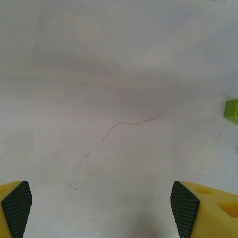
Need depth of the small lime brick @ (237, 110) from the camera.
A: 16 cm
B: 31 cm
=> B
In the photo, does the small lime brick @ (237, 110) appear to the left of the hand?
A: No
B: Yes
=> A
